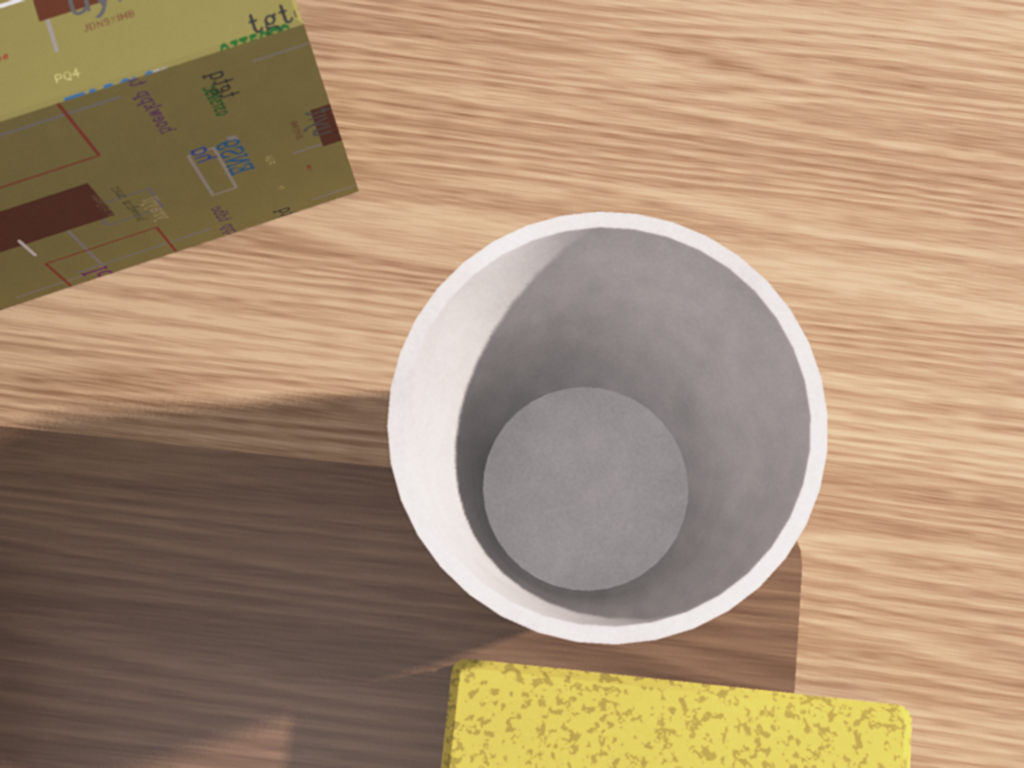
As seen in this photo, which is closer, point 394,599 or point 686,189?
point 394,599

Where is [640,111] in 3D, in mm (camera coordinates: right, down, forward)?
(34, -72, 357)

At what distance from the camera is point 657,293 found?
0.911 feet

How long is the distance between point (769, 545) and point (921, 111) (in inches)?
6.42

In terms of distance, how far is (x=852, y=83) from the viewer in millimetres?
358

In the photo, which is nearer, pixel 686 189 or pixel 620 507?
pixel 620 507

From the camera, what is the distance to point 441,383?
272 millimetres

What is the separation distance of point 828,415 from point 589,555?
0.070 m

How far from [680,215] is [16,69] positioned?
16.7 centimetres

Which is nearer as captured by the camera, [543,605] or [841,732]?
[543,605]

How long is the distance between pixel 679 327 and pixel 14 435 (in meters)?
0.170

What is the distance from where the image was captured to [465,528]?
0.930 ft

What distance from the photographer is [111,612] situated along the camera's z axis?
32.9 cm

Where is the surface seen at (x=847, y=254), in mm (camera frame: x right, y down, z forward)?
(86, -33, 348)

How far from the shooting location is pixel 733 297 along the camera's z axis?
10.24 inches

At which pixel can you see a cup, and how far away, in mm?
(607, 428), 334 mm

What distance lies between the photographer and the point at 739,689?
29.5 centimetres

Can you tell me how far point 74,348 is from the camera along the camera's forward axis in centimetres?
34.4
